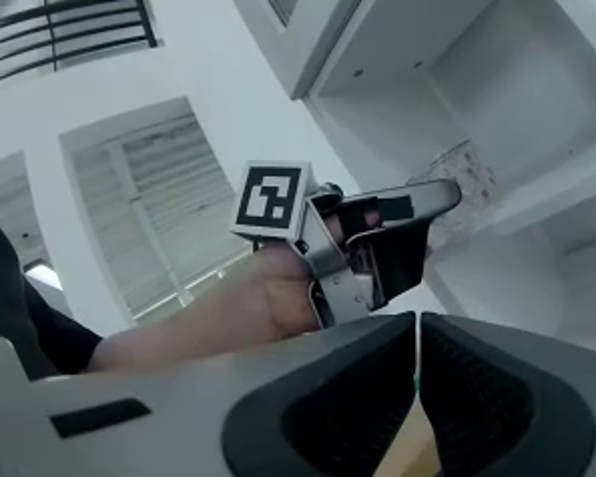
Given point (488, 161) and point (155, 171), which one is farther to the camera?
point (155, 171)

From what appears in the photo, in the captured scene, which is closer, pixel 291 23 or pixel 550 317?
pixel 291 23

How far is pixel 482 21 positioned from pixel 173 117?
213.1 cm

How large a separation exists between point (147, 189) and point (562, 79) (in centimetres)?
310.1

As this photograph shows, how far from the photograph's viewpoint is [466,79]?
0.383 metres

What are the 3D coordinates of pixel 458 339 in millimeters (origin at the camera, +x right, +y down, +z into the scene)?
(45, 32, 82)

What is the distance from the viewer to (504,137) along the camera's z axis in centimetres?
37.9

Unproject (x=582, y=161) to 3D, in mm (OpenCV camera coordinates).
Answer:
(240, -58, 176)

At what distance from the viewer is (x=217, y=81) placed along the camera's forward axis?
129.0cm

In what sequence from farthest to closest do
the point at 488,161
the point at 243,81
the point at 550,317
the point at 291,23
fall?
the point at 243,81
the point at 488,161
the point at 550,317
the point at 291,23

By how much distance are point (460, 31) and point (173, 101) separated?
1951mm

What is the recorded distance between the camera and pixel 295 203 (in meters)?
0.245

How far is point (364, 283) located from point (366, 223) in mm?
49

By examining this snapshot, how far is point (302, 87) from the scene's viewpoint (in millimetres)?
352

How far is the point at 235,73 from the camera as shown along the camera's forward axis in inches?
43.48

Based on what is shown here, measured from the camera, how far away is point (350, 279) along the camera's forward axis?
9.73 inches

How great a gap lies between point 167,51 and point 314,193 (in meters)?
2.195

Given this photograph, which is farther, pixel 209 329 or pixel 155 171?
pixel 155 171

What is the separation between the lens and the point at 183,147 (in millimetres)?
2509

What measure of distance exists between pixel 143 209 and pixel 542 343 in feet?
11.101

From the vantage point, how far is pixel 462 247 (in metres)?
0.272

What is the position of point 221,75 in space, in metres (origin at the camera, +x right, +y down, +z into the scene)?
(-0.360, -0.660, 1.227)

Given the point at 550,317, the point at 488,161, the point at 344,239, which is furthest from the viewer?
the point at 488,161
